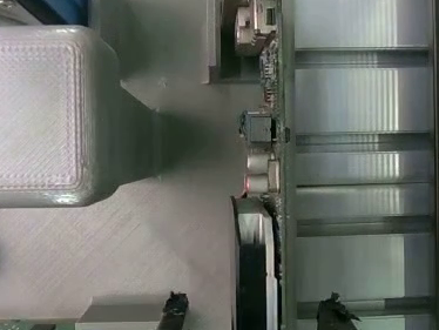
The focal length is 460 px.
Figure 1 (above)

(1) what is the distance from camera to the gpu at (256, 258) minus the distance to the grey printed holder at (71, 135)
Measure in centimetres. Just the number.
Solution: 7.1
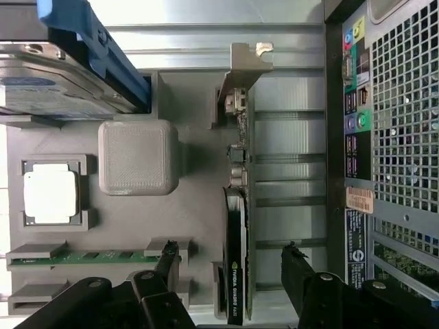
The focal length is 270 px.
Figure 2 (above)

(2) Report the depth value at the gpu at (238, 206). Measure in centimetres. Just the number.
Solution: 17.2
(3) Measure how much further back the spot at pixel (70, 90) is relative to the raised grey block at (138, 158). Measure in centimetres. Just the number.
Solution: 4.0
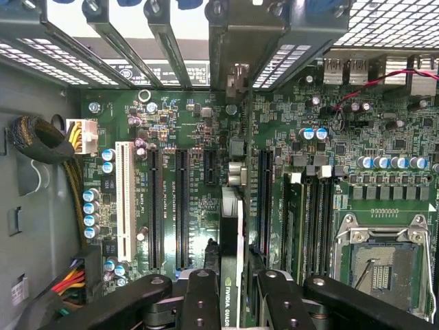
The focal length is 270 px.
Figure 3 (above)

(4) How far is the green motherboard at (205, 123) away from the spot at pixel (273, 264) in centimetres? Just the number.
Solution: 12.0
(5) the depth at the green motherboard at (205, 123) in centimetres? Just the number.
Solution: 20.0
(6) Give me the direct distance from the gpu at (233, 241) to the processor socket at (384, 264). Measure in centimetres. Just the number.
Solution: 15.3
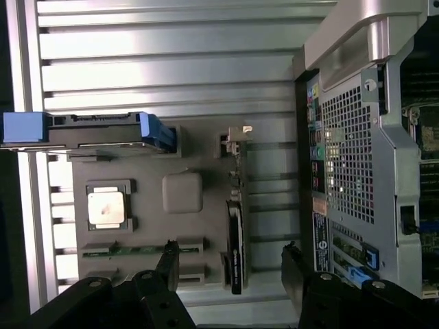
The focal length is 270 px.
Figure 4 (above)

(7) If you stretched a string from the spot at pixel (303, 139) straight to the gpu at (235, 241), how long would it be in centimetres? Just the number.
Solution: 15.0
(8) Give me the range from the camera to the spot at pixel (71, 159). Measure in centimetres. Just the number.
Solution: 29.6
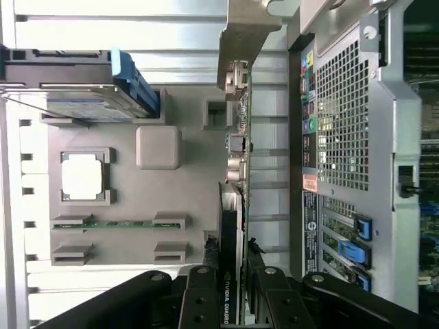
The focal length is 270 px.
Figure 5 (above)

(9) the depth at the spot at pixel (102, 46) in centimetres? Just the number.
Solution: 31.5
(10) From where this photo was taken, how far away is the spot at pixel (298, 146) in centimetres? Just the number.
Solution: 31.2
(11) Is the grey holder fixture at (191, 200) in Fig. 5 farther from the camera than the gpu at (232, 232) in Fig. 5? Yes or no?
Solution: yes
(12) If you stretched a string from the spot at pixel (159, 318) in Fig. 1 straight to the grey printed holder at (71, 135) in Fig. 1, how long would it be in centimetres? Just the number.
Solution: 14.1
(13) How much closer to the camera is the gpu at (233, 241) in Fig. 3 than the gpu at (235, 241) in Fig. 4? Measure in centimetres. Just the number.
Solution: 14.0
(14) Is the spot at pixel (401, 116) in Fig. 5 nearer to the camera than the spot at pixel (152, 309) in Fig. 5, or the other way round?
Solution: spot at pixel (152, 309) in Fig. 5
